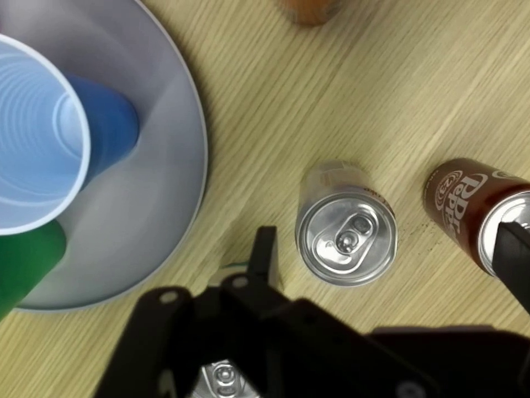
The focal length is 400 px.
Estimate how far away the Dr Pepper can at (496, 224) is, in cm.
22.4
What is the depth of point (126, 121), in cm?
26.5
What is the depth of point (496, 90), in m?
0.301
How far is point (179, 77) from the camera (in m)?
0.292
